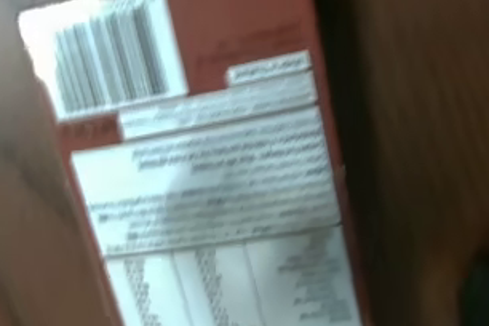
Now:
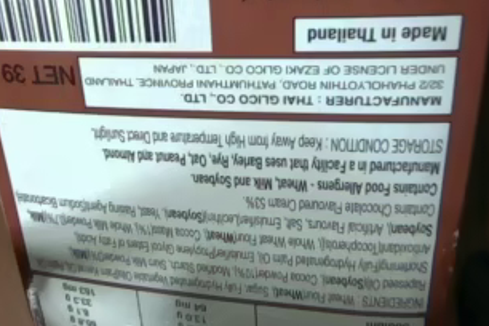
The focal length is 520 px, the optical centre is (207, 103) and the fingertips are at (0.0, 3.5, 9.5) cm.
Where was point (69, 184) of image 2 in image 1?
[121, 190]
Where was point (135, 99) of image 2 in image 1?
[152, 128]
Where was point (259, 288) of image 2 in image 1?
[243, 230]
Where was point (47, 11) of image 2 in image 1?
[97, 90]
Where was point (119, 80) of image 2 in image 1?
[142, 119]
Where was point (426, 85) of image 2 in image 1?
[301, 88]
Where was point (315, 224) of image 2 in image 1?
[265, 180]
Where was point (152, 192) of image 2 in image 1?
[171, 183]
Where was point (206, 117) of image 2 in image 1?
[193, 130]
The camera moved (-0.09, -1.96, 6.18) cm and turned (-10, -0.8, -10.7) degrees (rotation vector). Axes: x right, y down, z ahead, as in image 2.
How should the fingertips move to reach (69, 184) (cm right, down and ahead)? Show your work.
Match in image 1: (121, 190)
Lens distortion: small
With the camera's turn undone = (121, 190) rotated by (10, 0.8, 10.7) degrees = (123, 82)
Disparity in y = 82 - 184 = -102 px
Pixels from centre = 82 - 103 = -21 px
Depth = (focal length * move down - pixels from centre * move ahead) / disparity = (520 * (-1.96) - (-21) * 6.18) / (-102) = (-1019.2 - (-129.78)) / (-102) = -889.42 / (-102) = 8.7 cm
Right of the camera = (x - centre x) * depth / focal length = (69 - 207) * 8.7 / 520 = -2.3 cm
Down from the camera = (y - centre y) * depth / focal length = (184 - 103) * 8.7 / 520 = 1.4 cm
Offset = (right, down, depth) - fingertips = (-2.3, 1.4, 8.7) - (0.0, 3.5, 9.5) = (-2.3, -2.1, -0.8) cm
If I closed now, would that point be between the fingertips? no
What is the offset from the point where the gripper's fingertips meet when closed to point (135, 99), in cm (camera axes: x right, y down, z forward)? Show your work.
Match in image 1: (152, 128)
Lens distortion: small
With the camera's turn undone = (152, 128) rotated by (10, 0.8, 10.7) degrees = (164, 27)
Disparity in y = 27 - 99 = -72 px
Pixels from centre = 27 - 103 = -76 px
Depth = (focal length * move down - pixels from centre * move ahead) / disparity = (520 * (-1.96) - (-76) * 6.18) / (-72) = (-1019.2 - (-469.68)) / (-72) = -549.52 / (-72) = 7.6 cm
Right of the camera = (x - centre x) * depth / focal length = (135 - 207) * 7.6 / 520 = -1.1 cm
Down from the camera = (y - centre y) * depth / focal length = (99 - 103) * 7.6 / 520 = -0.1 cm
Offset = (right, down, depth) - fingertips = (-1.1, -0.1, 7.6) - (0.0, 3.5, 9.5) = (-1.1, -3.6, -1.9) cm
If I closed now, would that point be between the fingertips? no
